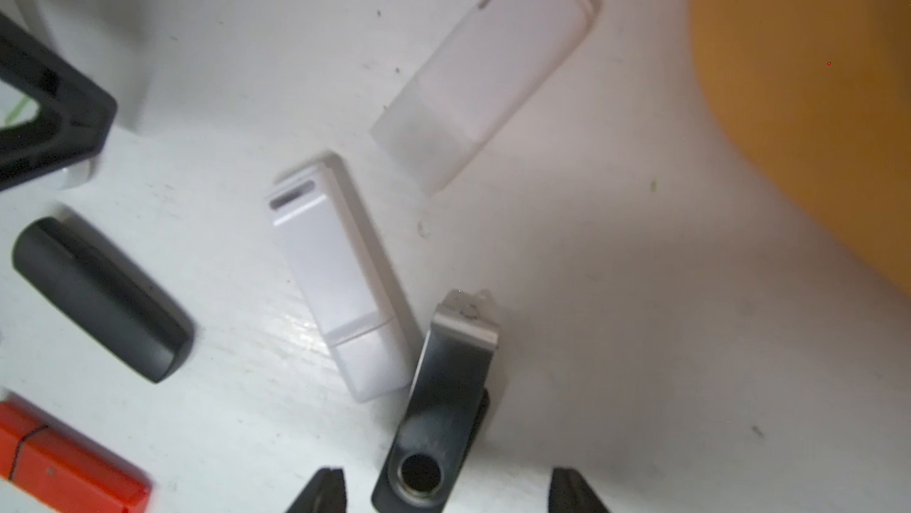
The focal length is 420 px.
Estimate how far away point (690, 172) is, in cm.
9.4
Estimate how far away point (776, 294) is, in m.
0.10
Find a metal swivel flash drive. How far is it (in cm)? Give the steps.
Position in the image: (439, 406)
Edges: (408, 401), (481, 426)
Size in the image = √((481 - 408)² + (426 - 401)²) = 77 px
True size ≈ 1.9 cm
Depth = focal length × true size / size in the image = 420 × 1.9 / 77 = 10.4 cm
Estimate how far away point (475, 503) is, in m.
0.12
